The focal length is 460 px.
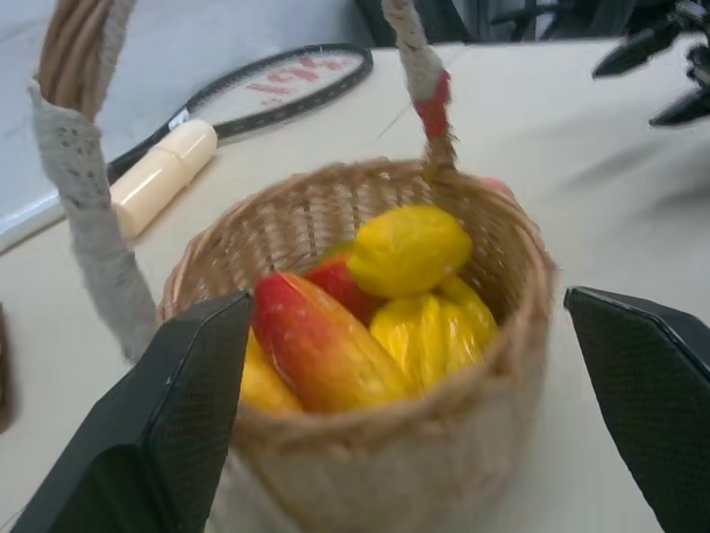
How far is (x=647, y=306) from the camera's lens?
0.080 meters

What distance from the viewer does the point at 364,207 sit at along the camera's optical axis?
1.029ft

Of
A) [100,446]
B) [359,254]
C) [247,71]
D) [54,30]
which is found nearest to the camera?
[100,446]

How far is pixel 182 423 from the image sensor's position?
65mm

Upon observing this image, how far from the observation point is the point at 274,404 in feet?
0.670

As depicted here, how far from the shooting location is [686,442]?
0.216 ft

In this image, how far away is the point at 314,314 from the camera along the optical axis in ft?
0.705

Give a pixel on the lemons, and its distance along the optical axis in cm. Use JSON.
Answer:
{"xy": [409, 250], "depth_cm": 23.5}

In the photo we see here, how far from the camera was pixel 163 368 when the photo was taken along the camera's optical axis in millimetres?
66

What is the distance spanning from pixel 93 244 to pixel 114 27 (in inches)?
2.60

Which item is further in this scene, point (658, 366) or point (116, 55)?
point (116, 55)

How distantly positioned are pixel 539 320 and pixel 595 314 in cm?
7.9

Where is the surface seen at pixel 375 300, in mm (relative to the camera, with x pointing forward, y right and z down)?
(252, 11, 19)

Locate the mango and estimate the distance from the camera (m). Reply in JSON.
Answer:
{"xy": [325, 354], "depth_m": 0.205}

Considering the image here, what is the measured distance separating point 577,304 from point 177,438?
83 millimetres

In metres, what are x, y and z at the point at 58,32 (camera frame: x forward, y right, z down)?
(0.116, -0.075, -0.060)

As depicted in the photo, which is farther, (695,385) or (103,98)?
(103,98)

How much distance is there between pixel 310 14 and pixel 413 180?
0.759m

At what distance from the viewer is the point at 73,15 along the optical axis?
0.380ft
